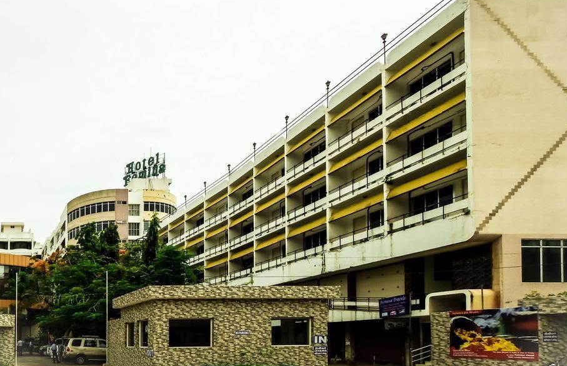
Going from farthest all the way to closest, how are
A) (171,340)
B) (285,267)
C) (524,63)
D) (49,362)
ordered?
(285,267) > (49,362) > (524,63) > (171,340)

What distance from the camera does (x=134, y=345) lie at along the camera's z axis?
40.0 metres

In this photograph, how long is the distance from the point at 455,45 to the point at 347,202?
16522 millimetres

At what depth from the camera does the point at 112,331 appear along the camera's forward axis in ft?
154

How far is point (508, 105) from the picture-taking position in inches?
1739

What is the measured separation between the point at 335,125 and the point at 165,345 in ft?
101

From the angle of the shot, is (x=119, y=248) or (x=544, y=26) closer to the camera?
(x=544, y=26)

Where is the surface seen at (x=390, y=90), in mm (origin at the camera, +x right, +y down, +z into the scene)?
(7523, -6533, 52863)

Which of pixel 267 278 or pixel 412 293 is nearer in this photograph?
pixel 412 293

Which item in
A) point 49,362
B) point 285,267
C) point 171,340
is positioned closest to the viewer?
point 171,340

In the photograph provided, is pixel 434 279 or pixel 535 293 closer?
pixel 535 293

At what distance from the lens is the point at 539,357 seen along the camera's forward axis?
3422 cm

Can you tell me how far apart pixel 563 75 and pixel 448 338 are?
1708 cm

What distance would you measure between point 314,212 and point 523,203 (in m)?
22.8

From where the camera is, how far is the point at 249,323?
35.9 m

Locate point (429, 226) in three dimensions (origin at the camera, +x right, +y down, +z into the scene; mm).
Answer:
(8995, 2673, 46146)

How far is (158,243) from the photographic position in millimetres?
62034

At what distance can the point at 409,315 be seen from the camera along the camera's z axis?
155ft

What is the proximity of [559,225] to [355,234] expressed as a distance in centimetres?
1677

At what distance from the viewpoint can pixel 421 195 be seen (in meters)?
50.6

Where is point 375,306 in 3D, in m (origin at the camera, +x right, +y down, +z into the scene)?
(6.54, 8.84, 53.35)

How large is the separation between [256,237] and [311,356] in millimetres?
40908

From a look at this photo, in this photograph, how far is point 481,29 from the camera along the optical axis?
44462mm
